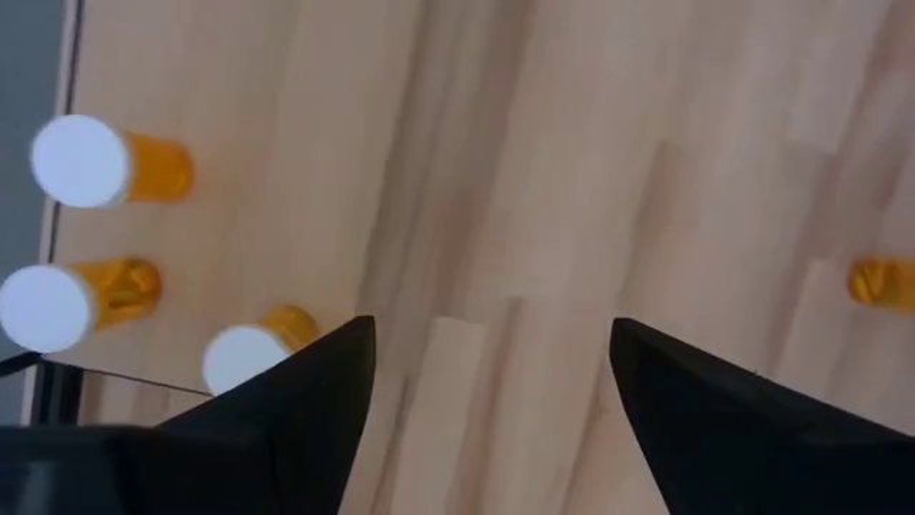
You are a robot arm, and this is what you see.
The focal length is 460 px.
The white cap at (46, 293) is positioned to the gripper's left.
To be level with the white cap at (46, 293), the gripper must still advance 11.3 centimeters.
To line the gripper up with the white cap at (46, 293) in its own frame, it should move 21.8 centimeters left and 3.8 centimeters down.
